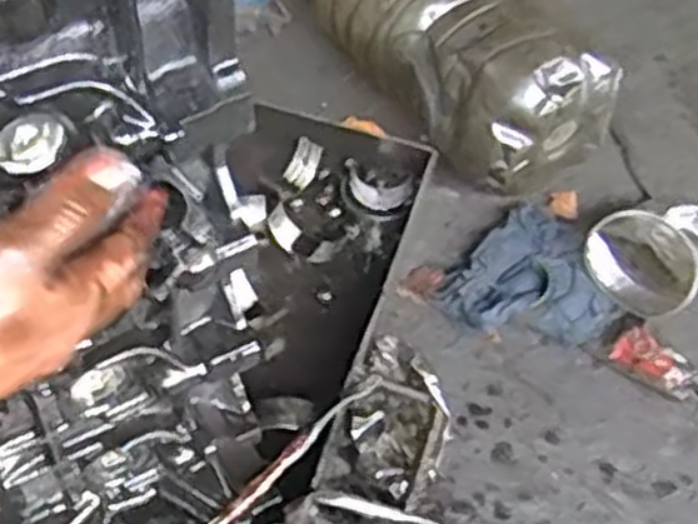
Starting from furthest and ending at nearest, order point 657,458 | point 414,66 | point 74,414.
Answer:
point 414,66 → point 657,458 → point 74,414

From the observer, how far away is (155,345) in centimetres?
58.3

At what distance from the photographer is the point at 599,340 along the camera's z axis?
0.866 metres

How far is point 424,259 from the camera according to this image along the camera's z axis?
0.905 m

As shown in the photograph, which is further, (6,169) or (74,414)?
(74,414)

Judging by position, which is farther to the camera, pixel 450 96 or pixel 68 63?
pixel 450 96

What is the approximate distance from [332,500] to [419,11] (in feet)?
1.534

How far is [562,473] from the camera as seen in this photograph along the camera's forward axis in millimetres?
789

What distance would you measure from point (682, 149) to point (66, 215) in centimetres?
81.9

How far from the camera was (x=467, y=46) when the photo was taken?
881mm

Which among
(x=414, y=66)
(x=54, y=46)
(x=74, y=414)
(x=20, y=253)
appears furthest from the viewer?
(x=414, y=66)

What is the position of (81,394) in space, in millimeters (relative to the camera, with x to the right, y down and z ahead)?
(-167, 83, 591)

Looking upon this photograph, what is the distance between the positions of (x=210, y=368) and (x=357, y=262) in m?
0.306

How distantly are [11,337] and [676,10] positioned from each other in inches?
39.76

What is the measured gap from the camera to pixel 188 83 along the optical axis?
428 millimetres

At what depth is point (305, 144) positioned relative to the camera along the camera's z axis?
95.3 cm

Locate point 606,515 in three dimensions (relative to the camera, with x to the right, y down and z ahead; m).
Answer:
(0.196, 0.195, 0.770)

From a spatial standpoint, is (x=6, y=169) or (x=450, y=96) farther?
(x=450, y=96)

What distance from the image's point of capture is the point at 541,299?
872 millimetres

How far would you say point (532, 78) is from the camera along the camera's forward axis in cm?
84.2

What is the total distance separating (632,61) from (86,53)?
0.835m

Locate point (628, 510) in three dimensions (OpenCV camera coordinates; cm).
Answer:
(21.5, 19.2, 77.5)

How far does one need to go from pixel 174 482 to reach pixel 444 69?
439 mm
